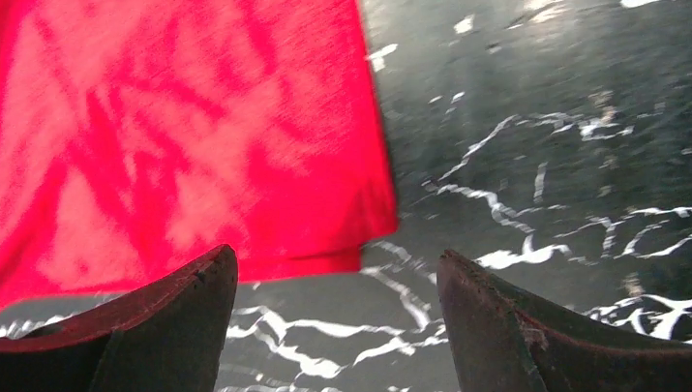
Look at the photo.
I'd like the distance from the camera to the spot at (x=606, y=42).
=> 147 mm.
Estimate the distance from the camera to the spot at (x=292, y=88).
=> 173 mm.
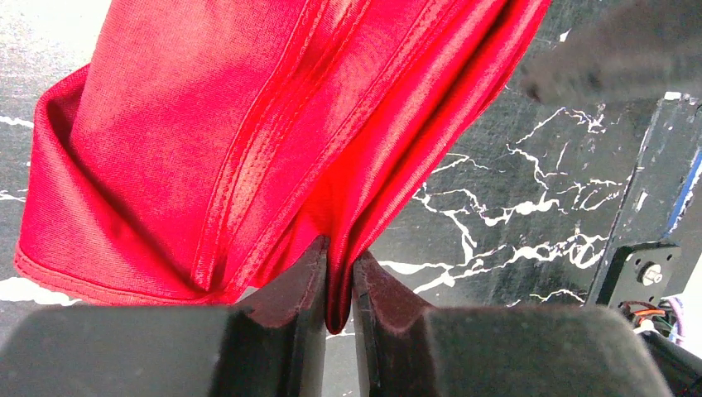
I'd like the distance from the camera to the spot at (x=106, y=216).
=> 123 mm.
Estimate the distance from the camera to the spot at (x=315, y=282).
=> 96 mm.
